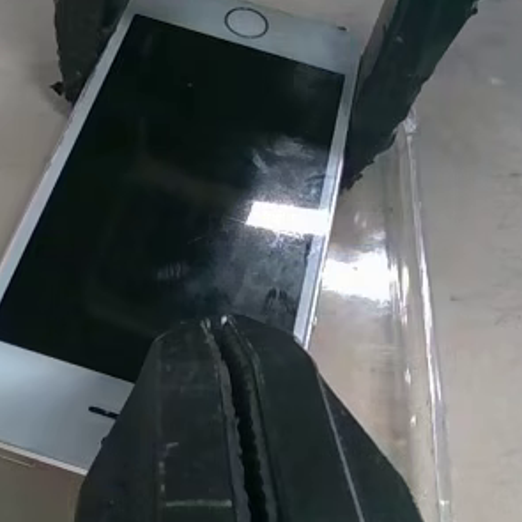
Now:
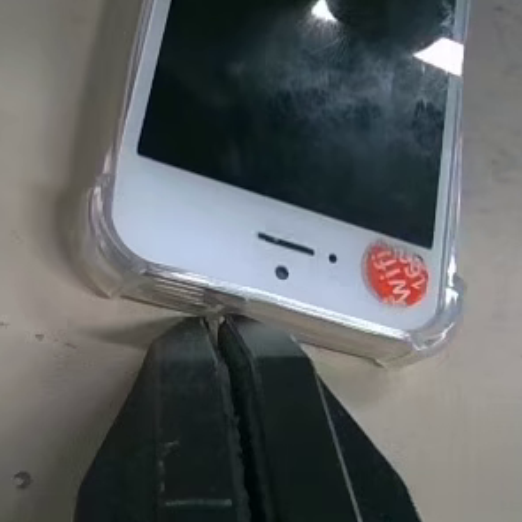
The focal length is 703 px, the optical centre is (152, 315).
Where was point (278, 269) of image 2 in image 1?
hidden
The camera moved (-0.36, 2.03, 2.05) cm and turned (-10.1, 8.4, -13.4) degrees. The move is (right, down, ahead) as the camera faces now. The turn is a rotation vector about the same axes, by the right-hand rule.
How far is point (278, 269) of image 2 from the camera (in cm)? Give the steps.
Same point in image 1: hidden, so can't triangulate
Estimated depth: about 9.9 cm
